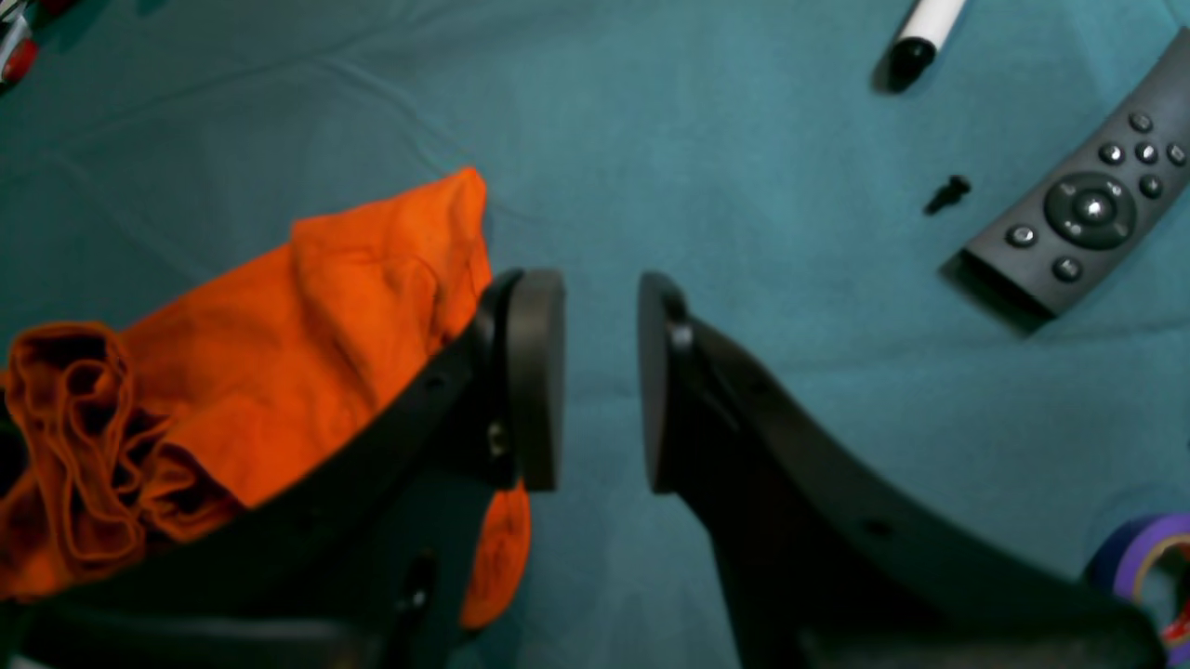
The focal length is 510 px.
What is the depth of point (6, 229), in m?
0.349
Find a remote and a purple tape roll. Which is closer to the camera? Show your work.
Remote: pixel (1064, 235), depth ~ 18.1 cm
Purple tape roll: pixel (1150, 535), depth ~ 15.7 cm
Compare the depths: 15.7 < 18.1
Closer to the camera: purple tape roll
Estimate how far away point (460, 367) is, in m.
0.086
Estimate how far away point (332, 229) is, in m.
0.237
